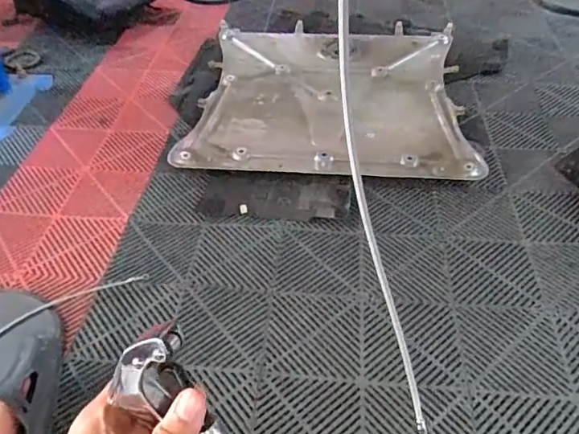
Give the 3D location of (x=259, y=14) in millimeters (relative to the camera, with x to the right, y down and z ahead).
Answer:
(-131, -881, 2149)

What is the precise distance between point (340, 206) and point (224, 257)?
1.052ft

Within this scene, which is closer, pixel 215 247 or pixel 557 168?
pixel 215 247

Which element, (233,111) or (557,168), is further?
(233,111)

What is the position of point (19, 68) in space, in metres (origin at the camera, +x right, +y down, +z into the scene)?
(-0.976, -0.537, 1.791)

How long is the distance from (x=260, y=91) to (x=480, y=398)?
109.6 centimetres

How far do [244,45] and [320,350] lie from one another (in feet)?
3.826

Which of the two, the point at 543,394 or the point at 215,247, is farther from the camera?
the point at 215,247

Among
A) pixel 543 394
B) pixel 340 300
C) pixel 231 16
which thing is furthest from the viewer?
pixel 231 16

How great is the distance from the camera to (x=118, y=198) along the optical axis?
1318mm

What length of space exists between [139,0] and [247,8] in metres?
0.455

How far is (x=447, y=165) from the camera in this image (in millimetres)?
1295

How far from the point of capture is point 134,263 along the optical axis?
1.160m

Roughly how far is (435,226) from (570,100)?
2.764 ft

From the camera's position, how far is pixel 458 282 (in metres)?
1.088

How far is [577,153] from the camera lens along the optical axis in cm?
129.9

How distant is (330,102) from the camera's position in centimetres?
151.4

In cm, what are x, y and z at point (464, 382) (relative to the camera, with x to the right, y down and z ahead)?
(32.9, 31.0, 93.0)

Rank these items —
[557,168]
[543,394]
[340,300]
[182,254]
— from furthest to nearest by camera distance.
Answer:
[557,168] → [182,254] → [340,300] → [543,394]

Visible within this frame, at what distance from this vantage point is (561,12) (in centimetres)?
193.5

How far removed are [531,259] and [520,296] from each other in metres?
0.113

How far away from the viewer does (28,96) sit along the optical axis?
1700 millimetres

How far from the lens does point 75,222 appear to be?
126.2cm
